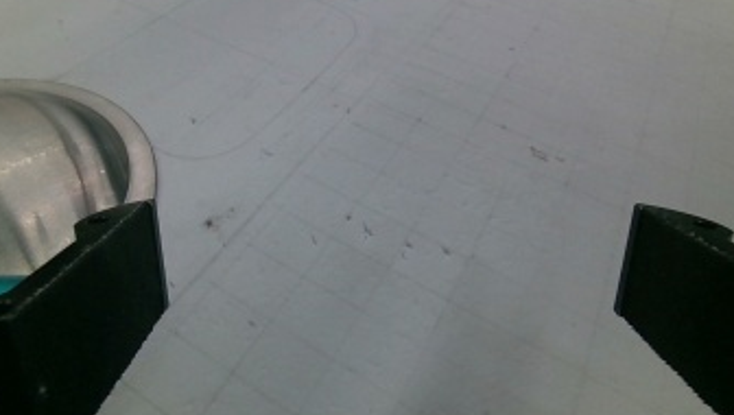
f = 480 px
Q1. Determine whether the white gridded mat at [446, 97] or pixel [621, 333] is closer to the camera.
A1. Pixel [621, 333]

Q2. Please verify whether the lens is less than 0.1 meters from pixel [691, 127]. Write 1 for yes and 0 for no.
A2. 0

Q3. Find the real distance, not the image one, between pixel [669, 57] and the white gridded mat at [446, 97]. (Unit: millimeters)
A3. Roughly 155 millimeters

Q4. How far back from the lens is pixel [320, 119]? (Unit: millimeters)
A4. Roughly 221 millimeters

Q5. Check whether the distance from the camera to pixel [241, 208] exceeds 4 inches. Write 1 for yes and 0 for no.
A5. 1

